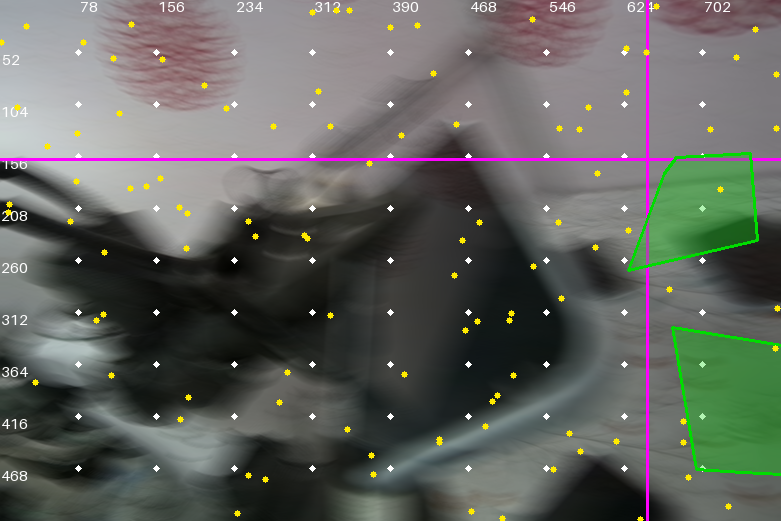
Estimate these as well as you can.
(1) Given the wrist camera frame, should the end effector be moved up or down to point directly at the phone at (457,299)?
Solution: up
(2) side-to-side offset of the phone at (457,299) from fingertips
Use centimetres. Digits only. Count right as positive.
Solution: +2.5
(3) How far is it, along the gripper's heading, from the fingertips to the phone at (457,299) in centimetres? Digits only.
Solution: 2.0
